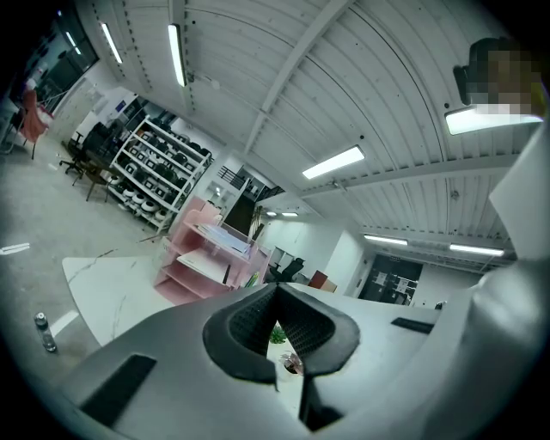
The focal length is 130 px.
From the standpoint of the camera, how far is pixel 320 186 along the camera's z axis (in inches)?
125.18

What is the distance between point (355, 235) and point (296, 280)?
2311mm

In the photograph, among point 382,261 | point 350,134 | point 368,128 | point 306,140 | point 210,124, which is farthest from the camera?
point 382,261

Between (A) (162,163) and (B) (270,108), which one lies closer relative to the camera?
(B) (270,108)

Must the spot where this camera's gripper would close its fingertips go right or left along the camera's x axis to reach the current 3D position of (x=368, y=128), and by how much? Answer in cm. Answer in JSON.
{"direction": "right", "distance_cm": 123.0}

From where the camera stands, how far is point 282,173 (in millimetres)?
3596

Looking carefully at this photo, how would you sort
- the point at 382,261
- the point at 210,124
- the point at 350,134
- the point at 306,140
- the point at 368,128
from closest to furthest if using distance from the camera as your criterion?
the point at 368,128 → the point at 350,134 → the point at 306,140 → the point at 210,124 → the point at 382,261

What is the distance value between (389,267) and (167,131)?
778.5cm

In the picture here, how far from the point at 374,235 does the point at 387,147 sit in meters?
2.801

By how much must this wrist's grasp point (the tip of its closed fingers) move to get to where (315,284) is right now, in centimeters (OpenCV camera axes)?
(101.8, 162.4, 293.0)

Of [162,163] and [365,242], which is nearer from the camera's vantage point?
[162,163]

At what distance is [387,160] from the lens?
60.09 inches

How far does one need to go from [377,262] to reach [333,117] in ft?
16.706

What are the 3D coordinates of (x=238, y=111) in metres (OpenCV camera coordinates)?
(-0.746, -2.157, 2.107)

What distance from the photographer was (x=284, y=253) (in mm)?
4538

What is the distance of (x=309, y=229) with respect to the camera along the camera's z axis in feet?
14.838

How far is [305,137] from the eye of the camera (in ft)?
6.728

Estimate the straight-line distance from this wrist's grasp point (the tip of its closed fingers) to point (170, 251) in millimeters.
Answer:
433

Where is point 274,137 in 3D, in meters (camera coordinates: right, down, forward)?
(-0.024, -1.691, 2.453)

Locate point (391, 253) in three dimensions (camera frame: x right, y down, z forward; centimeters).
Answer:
(419.7, 128.2, 370.2)

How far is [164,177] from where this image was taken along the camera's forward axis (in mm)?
2173

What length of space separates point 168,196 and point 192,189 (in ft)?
1.945

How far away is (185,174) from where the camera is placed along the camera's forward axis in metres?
2.441

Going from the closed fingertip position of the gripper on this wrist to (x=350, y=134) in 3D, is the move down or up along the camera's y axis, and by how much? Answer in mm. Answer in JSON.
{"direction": "up", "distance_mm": 1290}

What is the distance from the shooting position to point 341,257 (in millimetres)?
3472

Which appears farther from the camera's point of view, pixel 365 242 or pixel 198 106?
pixel 365 242

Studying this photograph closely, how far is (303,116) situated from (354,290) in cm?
528.8
